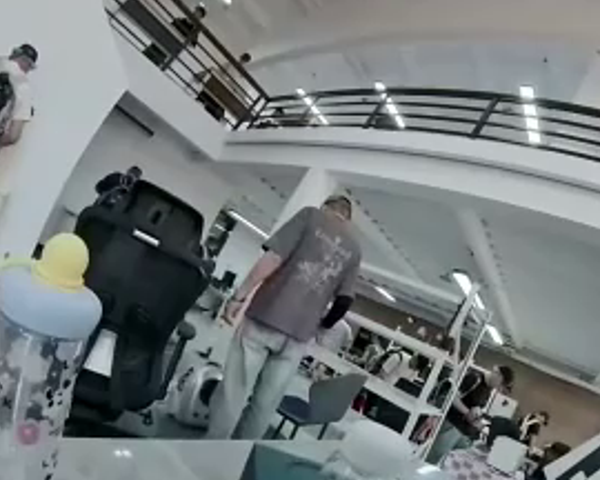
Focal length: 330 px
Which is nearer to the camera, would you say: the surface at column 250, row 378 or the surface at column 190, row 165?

the surface at column 250, row 378

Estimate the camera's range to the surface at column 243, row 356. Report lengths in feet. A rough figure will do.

about 5 feet

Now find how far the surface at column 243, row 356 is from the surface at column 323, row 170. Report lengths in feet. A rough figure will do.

about 8 feet

